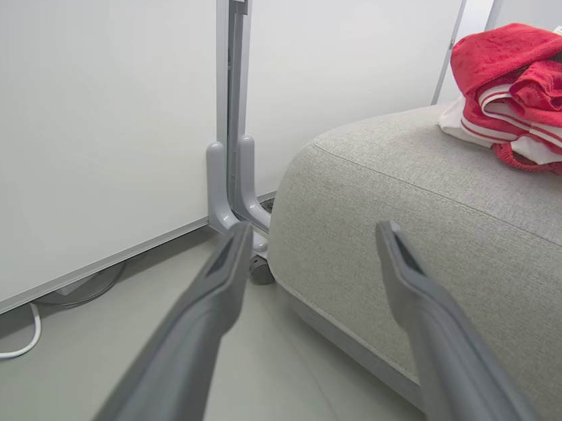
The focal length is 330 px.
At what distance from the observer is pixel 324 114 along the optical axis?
0.86m

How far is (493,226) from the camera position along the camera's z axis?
27.5cm

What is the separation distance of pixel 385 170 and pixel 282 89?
1.440ft

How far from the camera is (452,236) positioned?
293 millimetres

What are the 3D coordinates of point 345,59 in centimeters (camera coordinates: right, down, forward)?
(16.5, -38.7, 81.5)

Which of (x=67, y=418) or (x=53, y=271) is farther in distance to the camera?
(x=53, y=271)

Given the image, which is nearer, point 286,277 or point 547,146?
point 547,146

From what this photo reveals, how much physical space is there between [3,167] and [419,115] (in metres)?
0.56

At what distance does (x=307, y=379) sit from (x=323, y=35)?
69.3cm

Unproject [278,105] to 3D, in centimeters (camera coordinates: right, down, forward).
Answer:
(-0.4, -23.2, 72.9)

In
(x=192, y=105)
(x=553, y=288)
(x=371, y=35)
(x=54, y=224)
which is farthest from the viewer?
(x=371, y=35)

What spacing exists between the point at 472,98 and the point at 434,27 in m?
0.97

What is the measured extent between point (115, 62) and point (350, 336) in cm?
48.6

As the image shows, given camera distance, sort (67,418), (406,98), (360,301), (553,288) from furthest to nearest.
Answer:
1. (406,98)
2. (67,418)
3. (360,301)
4. (553,288)

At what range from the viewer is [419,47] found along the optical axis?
1059mm

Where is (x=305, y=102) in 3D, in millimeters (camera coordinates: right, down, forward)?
(62, -261, 786)

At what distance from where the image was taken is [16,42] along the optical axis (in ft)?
1.27

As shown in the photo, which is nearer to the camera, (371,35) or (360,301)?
(360,301)

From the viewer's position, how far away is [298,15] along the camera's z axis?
0.66 meters

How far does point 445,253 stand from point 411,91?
1.05 meters

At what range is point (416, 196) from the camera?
322 millimetres

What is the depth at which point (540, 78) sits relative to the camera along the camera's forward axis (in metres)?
0.27

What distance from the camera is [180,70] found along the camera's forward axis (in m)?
0.54
